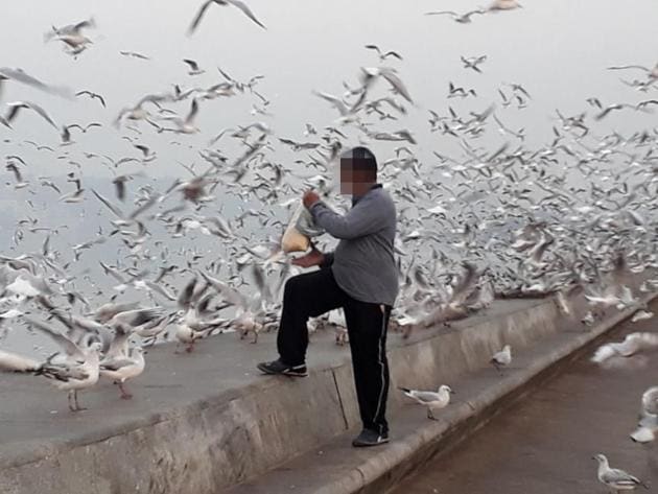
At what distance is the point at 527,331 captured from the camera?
40.4 ft

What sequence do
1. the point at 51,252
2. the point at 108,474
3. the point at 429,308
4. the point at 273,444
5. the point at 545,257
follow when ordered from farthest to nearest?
the point at 545,257
the point at 51,252
the point at 429,308
the point at 273,444
the point at 108,474

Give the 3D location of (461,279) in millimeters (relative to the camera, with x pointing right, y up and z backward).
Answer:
(1361, -334, -11508)

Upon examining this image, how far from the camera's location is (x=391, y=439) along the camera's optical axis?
6719 millimetres

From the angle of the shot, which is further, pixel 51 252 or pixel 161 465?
pixel 51 252

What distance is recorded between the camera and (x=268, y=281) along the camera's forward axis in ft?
33.9

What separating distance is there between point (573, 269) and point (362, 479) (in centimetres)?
1058

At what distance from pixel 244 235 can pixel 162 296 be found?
3011mm

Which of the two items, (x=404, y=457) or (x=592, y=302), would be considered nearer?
(x=404, y=457)

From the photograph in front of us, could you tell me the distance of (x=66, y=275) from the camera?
13.5m

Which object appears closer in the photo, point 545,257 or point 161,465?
point 161,465

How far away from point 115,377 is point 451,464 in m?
2.39

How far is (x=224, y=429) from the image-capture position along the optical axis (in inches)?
221

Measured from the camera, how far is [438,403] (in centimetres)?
756

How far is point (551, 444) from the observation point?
808 centimetres

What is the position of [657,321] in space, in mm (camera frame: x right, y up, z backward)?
(5182, -1170, -17625)

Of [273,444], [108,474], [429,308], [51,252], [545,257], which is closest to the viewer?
[108,474]

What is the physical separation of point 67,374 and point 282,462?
4.11ft

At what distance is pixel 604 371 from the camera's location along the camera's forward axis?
38.4 feet

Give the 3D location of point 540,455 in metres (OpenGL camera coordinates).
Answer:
(1.46, -1.44, -7.69)

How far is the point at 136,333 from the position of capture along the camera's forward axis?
25.5ft

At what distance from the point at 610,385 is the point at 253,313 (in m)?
3.76

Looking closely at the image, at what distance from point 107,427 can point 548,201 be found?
15.6m
